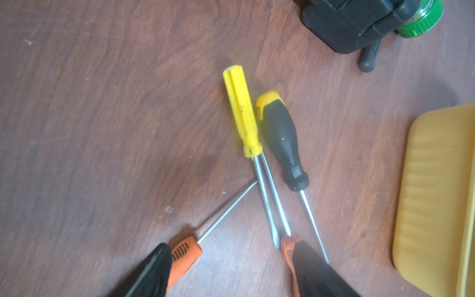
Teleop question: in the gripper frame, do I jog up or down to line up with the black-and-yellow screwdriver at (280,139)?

Go up.

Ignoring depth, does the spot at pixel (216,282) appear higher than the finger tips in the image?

No.

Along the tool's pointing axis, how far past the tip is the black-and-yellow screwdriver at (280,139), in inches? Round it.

3 in or so.

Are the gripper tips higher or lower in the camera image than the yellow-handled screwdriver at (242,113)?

In the camera image, the gripper tips appear lower than the yellow-handled screwdriver at (242,113).

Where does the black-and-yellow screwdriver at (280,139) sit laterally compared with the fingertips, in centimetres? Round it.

From here, 4 cm right.

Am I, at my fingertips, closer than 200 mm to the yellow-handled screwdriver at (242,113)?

yes

